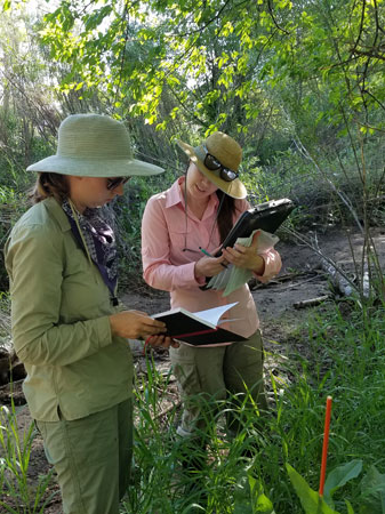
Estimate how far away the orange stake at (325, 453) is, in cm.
118.5
